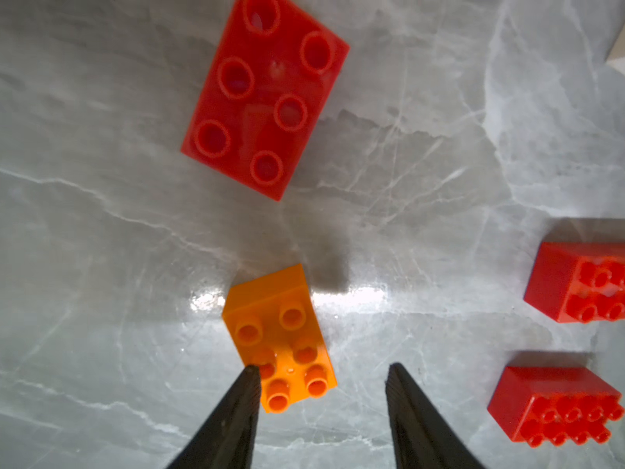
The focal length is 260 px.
Operator: Given pixel [187, 224] and pixel [599, 430], return the one closer to the camera. Format: JSON
Robot: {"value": "pixel [187, 224]"}
Operator: Which of pixel [605, 234] and the orange brick at [277, 337] is the camera farther from? Format: JSON
Robot: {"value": "pixel [605, 234]"}
Operator: Order pixel [553, 433] and pixel [406, 142] by distance to the camera: which is closest? Format: JSON
Robot: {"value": "pixel [406, 142]"}
Operator: Less than 6 centimeters from the camera: is that where pixel [190, 76] is? Format: JSON
Robot: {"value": false}
